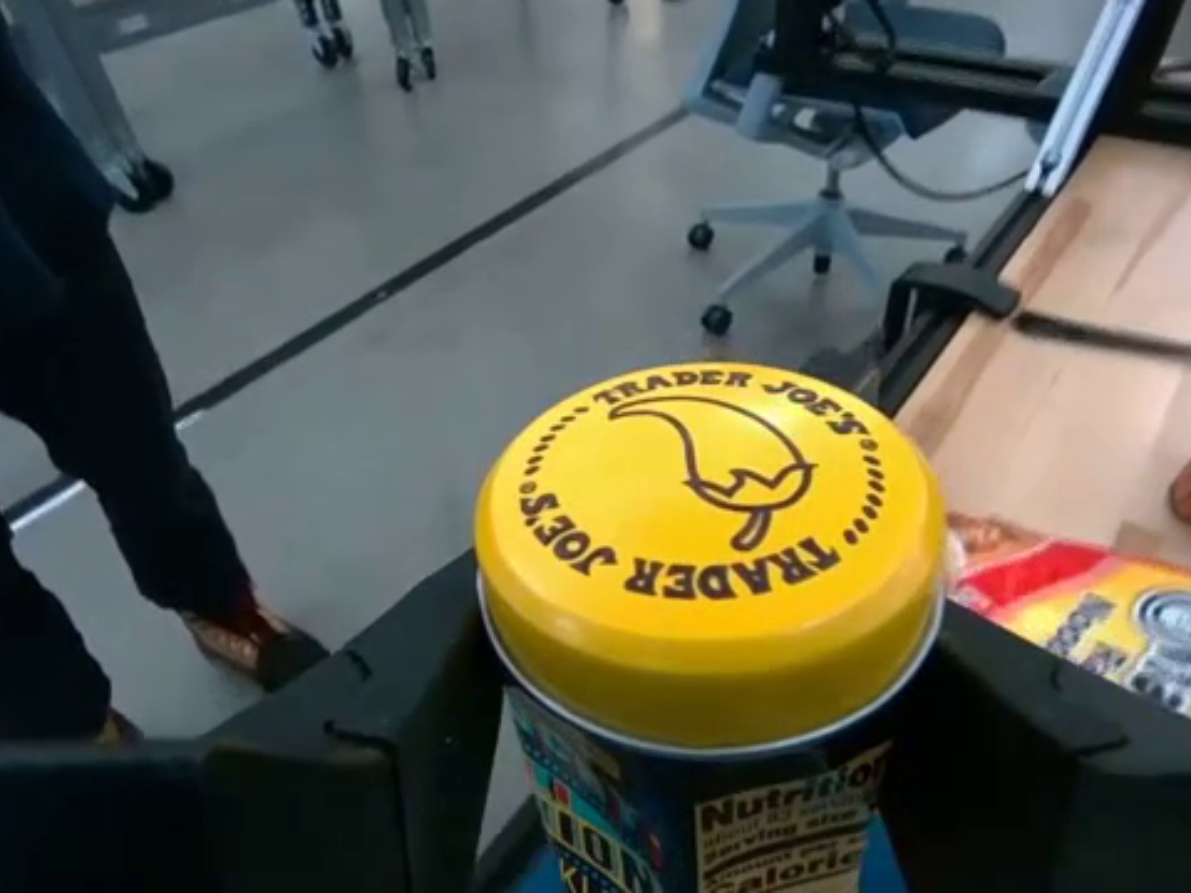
1. If the camera were pointing due south, would the yellow lid be west or east of the ramen packet at pixel column 1177, row 631?
east
2. If the image were wrongly displayed as its mirror image, which way would one look from the yellow lid to find the ramen packet at pixel column 1177, row 631, right or left?
left
3. Is the sign of range_to(the yellow lid) minus range_to(the ramen packet at pixel column 1177, row 631) positive or negative?
negative
4. With focus locked on the yellow lid, does the ramen packet at pixel column 1177, row 631 sit in front of the focus or behind the focus?
behind the focus
